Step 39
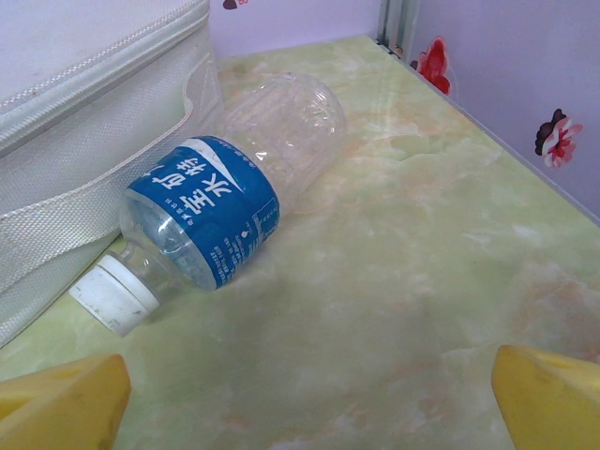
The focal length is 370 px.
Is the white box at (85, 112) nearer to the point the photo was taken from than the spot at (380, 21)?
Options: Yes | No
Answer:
Yes
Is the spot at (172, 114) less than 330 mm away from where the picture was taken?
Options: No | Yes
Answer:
Yes
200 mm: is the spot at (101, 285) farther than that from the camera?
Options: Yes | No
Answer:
No
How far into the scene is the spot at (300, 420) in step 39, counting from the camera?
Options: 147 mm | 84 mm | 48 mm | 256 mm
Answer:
147 mm
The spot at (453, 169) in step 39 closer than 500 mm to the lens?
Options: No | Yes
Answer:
Yes
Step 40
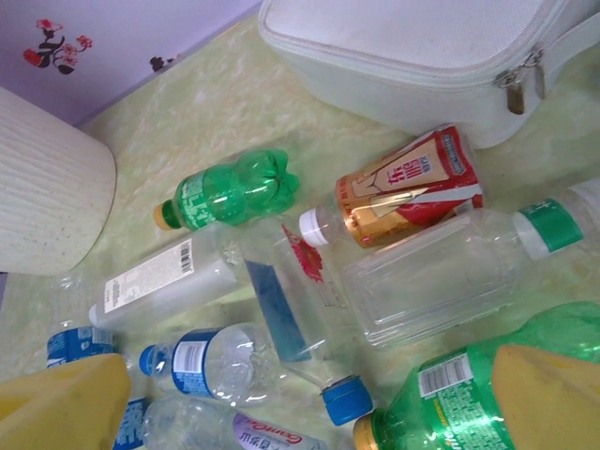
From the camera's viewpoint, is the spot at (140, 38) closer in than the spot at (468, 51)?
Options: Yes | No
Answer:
No
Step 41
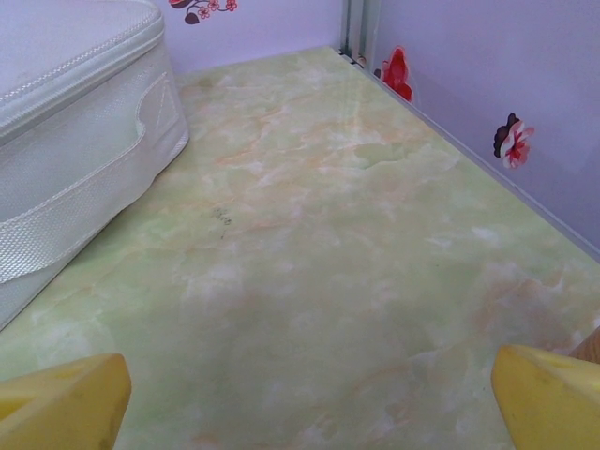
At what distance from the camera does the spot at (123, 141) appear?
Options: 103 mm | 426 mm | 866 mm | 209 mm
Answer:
209 mm
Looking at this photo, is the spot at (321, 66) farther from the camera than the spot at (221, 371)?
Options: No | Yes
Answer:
Yes
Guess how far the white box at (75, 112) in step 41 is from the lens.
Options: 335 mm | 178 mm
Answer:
178 mm
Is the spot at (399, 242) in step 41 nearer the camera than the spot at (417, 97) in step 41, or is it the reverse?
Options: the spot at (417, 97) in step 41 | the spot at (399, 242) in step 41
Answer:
the spot at (399, 242) in step 41
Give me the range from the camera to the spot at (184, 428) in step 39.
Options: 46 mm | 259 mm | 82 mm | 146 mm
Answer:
146 mm
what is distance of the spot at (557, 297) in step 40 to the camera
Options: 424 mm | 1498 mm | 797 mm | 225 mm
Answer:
225 mm
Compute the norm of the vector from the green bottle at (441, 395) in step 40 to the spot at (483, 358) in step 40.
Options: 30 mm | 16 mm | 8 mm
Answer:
30 mm
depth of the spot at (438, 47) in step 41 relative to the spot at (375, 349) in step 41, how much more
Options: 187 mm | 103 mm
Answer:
187 mm
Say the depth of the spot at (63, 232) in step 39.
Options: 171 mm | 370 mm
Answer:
171 mm
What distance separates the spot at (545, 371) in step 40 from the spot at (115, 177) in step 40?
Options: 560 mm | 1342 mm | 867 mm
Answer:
560 mm
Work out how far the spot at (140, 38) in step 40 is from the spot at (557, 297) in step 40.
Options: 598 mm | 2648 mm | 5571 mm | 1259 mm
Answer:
598 mm
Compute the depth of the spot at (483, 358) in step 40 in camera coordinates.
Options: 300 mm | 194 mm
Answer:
194 mm
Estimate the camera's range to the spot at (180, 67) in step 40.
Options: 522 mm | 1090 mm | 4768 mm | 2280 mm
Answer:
522 mm
